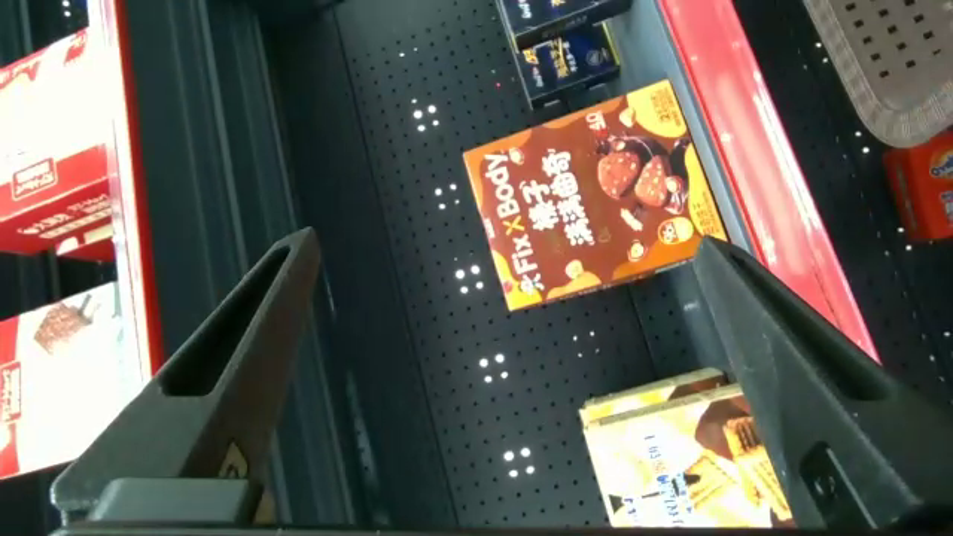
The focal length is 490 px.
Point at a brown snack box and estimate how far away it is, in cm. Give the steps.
Position in the image: (597, 194)
Edge pixels: (487, 239), (699, 161)
Apparent size = sqrt((699 - 487)^2 + (239 - 161)^2) = 226 px
Actual size: about 17.0 cm
Depth = focal length * actual size / apparent size = 490 * 17.0 / 226 = 36.9 cm
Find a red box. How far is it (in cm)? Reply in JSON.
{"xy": [54, 134], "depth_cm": 48.6}
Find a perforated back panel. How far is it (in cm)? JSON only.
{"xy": [417, 298], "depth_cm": 62.8}
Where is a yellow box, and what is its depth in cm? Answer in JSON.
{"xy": [685, 462], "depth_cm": 35.3}
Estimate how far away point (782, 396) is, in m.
0.091
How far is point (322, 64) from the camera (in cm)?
68.9
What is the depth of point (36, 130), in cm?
49.1
